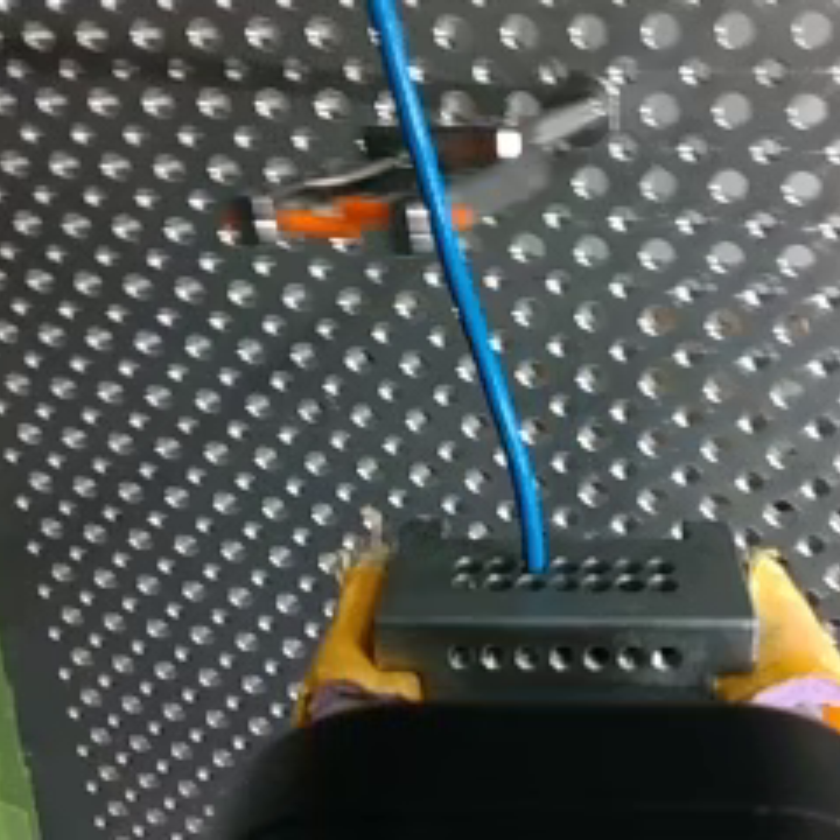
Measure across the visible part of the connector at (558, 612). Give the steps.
Actual size ≈ 4.0 cm
Opposite edges: (376, 612), (750, 612)
Size in pixels = 750 − 376 = 374 px
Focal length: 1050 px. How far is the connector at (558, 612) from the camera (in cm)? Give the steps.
Distance = focal length × actual size ÷ size in pixels = 1050 × 4.0 ÷ 374 = 11.2 cm
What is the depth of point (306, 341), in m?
0.35
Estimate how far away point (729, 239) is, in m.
0.30
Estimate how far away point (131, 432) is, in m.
0.39
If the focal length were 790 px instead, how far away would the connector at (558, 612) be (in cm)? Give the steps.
Distance = focal length × actual size ÷ size in pixels = 790 × 4.0 ÷ 374 = 8.4 cm
